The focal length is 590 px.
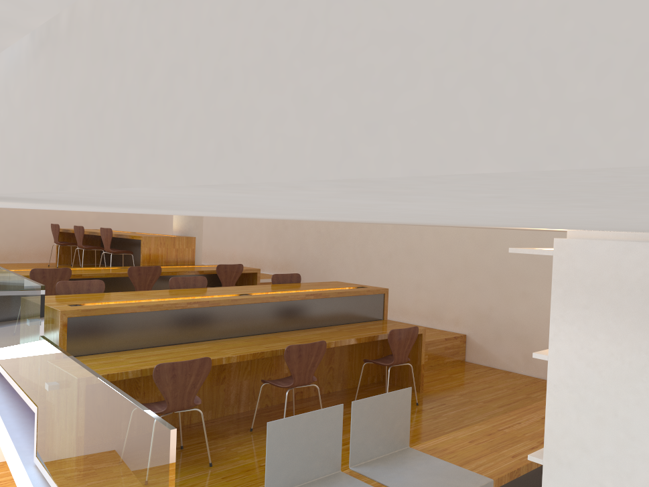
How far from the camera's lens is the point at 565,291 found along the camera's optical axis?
181 centimetres

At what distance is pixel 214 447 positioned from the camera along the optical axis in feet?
13.2

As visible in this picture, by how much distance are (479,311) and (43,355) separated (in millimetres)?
4722

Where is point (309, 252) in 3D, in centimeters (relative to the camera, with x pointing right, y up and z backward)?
(-23, -14, -903)

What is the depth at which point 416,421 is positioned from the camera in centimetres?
472

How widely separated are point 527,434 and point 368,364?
7.77 ft

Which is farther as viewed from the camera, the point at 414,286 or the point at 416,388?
the point at 414,286

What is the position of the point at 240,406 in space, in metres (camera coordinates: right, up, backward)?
(-0.67, -1.31, -4.78)

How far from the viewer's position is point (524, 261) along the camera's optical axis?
641 centimetres

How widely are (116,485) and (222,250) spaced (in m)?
8.30

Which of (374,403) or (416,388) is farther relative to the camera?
(416,388)

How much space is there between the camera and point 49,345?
3543mm

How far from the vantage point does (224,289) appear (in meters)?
5.37

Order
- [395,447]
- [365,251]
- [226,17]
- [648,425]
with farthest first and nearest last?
[365,251]
[395,447]
[648,425]
[226,17]

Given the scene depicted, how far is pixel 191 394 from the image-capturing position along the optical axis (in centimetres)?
363

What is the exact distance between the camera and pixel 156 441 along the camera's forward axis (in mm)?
2274

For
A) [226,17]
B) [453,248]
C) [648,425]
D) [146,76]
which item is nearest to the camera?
[226,17]

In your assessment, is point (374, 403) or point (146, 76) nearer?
point (146, 76)

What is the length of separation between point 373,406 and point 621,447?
1.49 metres

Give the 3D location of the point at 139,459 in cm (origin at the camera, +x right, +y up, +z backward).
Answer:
(-75, -87, -241)

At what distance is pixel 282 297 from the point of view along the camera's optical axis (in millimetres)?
5057

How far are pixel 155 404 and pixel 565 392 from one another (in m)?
2.68

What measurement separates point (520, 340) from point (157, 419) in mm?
5012
